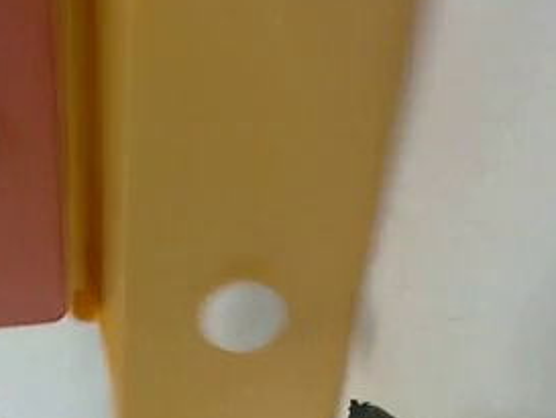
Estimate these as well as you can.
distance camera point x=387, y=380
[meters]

roughly 0.205m

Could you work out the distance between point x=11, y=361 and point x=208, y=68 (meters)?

roughly 0.576m

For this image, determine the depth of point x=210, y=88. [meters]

roughly 0.172m

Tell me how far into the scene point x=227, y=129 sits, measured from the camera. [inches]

roughly 7.0in

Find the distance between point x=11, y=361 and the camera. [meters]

roughly 0.676m

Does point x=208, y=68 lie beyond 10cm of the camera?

yep

